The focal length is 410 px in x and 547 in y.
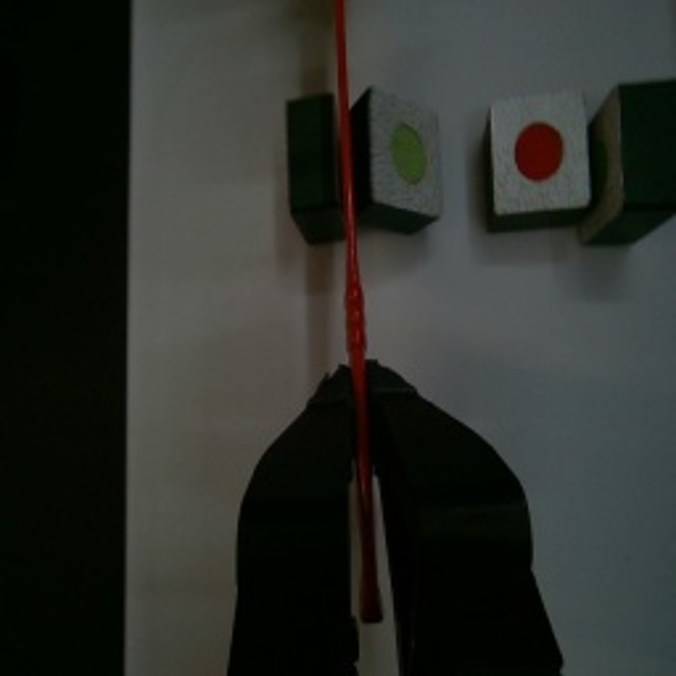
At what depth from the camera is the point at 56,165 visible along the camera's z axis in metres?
0.225

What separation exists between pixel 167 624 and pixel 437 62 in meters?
0.239

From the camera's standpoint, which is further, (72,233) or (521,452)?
(72,233)

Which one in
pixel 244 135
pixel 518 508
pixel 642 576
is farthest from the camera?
pixel 244 135

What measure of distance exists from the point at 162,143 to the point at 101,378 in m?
0.097

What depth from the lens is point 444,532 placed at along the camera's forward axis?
7.1 centimetres

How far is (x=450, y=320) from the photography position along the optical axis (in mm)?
186

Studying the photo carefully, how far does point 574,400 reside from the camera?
17.6cm

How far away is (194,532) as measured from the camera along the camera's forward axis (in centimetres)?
19.6

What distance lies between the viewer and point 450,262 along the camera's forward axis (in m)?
0.188

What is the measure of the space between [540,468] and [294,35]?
195 mm

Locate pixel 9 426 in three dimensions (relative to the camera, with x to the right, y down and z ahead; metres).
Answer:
(-0.175, 0.035, 0.216)

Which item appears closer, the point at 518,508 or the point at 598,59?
the point at 518,508

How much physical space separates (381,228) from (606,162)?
86 millimetres

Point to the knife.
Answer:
[344,159]

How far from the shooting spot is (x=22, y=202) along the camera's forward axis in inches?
8.93

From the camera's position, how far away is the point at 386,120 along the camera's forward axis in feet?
0.526

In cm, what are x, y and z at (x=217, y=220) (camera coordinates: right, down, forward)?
(-6.2, -4.5, 20.7)
